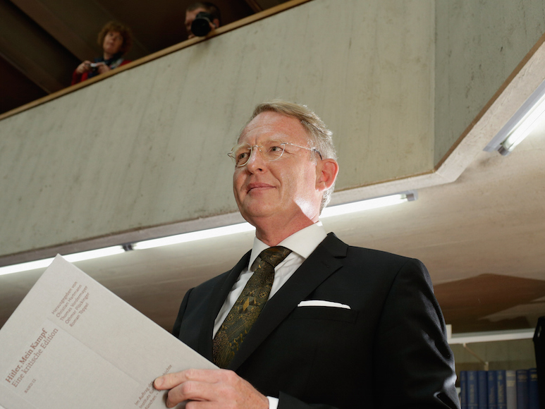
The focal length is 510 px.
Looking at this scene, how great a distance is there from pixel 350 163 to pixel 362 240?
0.70 meters

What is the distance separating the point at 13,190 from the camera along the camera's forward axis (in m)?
3.52

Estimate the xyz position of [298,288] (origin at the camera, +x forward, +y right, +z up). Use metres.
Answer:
(1.14, 0.06, -0.19)

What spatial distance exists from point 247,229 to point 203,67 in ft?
3.57

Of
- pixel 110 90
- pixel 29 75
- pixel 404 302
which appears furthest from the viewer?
pixel 29 75

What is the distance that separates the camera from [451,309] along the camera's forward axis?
3590 millimetres

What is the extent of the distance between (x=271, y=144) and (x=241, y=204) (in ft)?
0.67

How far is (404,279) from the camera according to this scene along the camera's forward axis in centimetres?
110

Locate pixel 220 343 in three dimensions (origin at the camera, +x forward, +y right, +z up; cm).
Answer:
(112, -11, -31)

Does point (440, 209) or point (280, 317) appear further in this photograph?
point (440, 209)

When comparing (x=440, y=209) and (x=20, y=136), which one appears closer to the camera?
(x=440, y=209)

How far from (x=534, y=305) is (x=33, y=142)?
11.8 feet

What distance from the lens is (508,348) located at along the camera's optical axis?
13.3 ft

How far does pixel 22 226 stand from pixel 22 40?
9.80ft

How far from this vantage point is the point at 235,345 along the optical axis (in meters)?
1.09

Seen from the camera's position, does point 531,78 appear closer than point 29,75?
Yes

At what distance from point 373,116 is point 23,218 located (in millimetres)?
2352

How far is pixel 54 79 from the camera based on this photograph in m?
5.81

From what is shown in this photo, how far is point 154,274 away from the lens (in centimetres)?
351

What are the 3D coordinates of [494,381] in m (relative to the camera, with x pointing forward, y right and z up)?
(2.94, 1.29, -1.03)

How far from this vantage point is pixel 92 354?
0.83 meters

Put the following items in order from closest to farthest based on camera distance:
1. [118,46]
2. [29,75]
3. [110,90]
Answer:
[110,90] → [118,46] → [29,75]

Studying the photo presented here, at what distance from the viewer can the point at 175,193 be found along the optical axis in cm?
275
